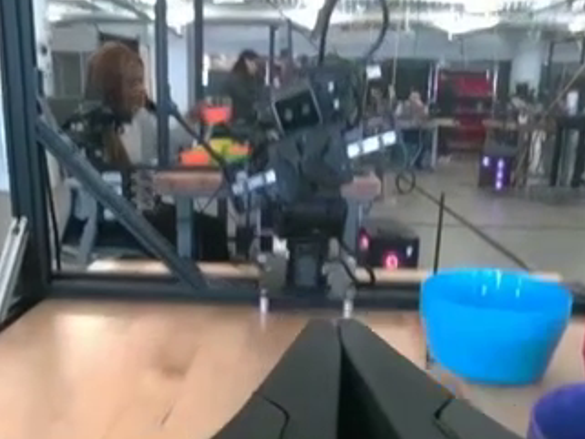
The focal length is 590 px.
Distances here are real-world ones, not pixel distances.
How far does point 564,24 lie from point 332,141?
478.2 cm

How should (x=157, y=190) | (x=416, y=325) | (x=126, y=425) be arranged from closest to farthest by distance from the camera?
(x=126, y=425) < (x=416, y=325) < (x=157, y=190)

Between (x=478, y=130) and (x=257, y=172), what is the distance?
4424mm

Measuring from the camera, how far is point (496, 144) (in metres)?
4.724

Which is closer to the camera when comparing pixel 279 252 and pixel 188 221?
pixel 279 252

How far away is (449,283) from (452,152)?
4.417 m

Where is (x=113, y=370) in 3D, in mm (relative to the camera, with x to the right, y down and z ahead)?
(-182, 154, 590)

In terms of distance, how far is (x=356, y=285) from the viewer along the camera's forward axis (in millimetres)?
800

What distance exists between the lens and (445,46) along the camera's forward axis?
470.6 cm

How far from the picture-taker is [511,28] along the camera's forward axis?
469.7cm

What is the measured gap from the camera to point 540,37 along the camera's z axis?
471.1 cm

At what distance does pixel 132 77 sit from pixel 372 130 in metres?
1.909

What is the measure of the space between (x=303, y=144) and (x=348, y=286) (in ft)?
0.761

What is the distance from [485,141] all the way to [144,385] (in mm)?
4566

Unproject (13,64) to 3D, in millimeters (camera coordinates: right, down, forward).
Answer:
(-354, -196, 756)

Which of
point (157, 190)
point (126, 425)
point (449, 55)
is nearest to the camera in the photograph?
point (126, 425)

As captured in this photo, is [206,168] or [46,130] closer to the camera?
[46,130]

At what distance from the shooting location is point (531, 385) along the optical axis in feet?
1.791

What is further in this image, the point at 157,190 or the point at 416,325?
the point at 157,190

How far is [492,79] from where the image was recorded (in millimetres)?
4730

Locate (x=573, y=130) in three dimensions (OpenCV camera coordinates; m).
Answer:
(2.184, -0.689, 4.704)

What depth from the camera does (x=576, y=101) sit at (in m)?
4.736

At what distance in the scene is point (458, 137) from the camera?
4763mm
